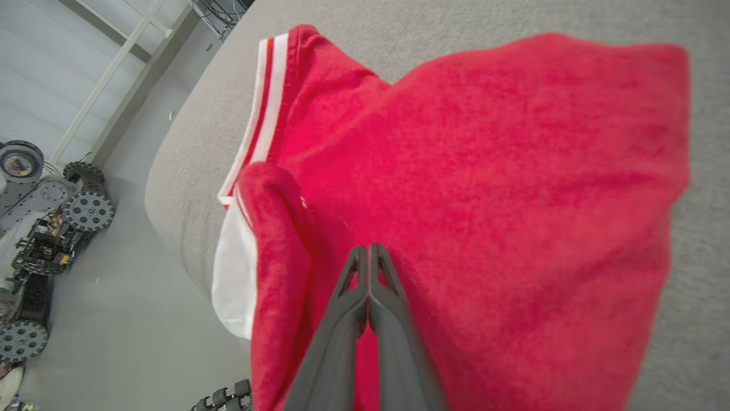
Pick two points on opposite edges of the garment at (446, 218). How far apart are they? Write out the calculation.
True span ≈ 14.9 cm
Edge pixels: (239, 217), (670, 220)
Span in the image = √((670 - 239)² + (220 - 217)²) = 431 px
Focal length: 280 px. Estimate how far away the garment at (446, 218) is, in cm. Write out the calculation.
Depth = focal length · true span / span in the image = 280 · 14.9 / 431 = 9.7 cm
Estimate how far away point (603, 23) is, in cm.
11.9
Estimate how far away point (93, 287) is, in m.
1.34
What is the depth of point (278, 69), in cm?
15.5
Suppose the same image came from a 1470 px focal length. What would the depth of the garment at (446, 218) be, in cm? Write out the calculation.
Depth = focal length · true span / span in the image = 1470 · 14.9 / 431 = 50.8 cm
